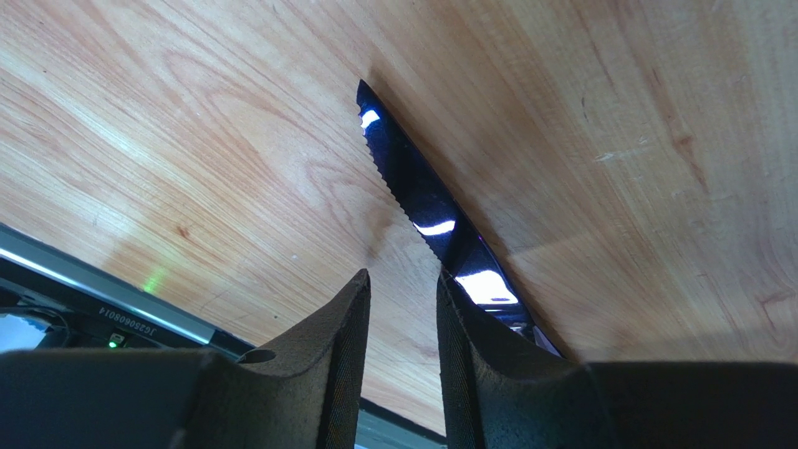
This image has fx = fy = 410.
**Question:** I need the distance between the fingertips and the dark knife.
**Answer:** About 0.034 m from the dark knife.

